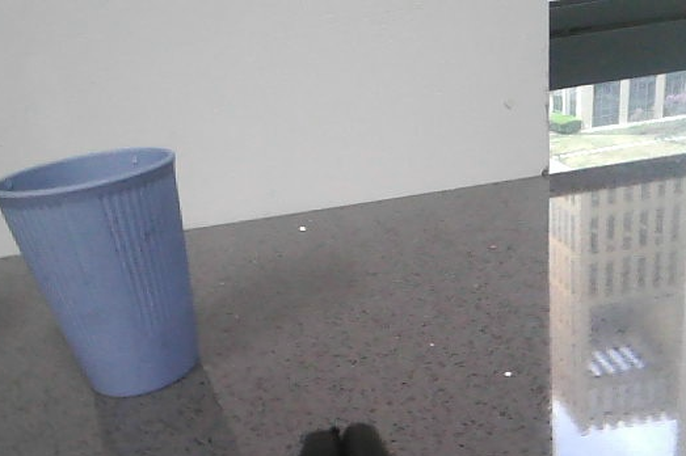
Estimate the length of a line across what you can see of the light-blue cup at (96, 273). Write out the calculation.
Physical size ≈ 12.7 cm
Opposite edges: (79, 155), (115, 396)
Size in pixels = sqrt((115 - 79)^2 + (396 - 155)^2) = 244 px
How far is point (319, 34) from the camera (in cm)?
51.8
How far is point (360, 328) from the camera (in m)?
0.35
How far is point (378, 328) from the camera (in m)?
0.35
